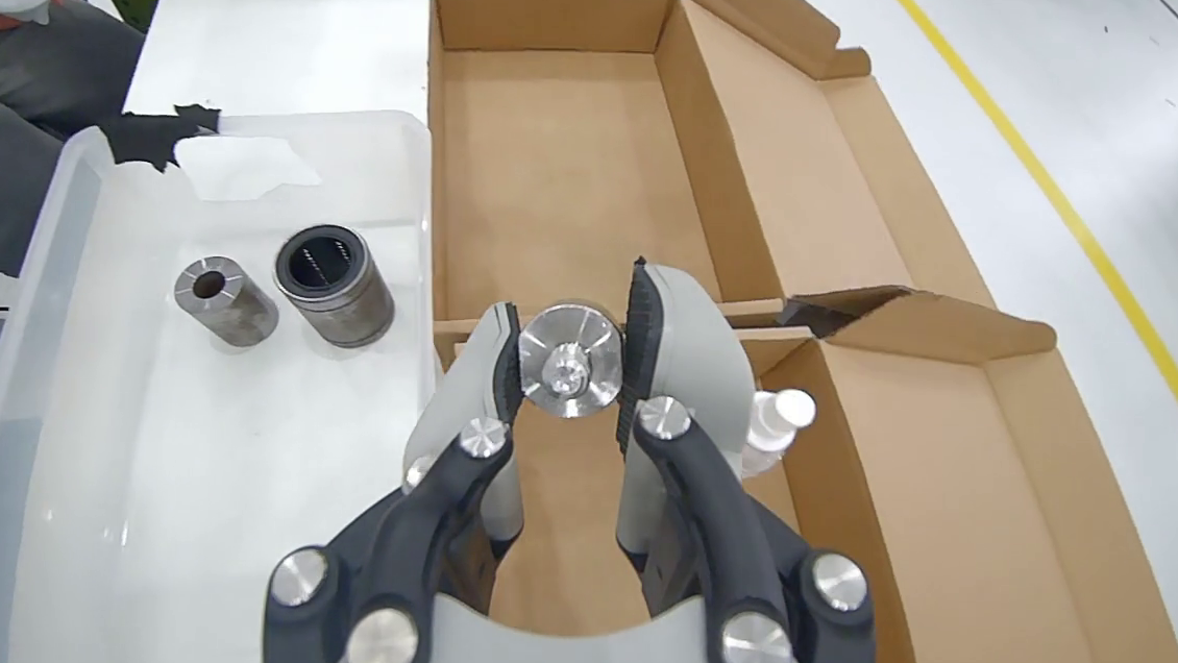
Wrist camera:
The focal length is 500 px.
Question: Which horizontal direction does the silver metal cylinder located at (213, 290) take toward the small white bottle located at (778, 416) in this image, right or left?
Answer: right

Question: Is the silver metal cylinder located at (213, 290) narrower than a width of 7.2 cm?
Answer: yes

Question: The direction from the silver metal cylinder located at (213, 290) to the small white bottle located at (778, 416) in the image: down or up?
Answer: down

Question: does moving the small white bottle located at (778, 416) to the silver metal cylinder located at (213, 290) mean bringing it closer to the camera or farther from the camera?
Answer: farther

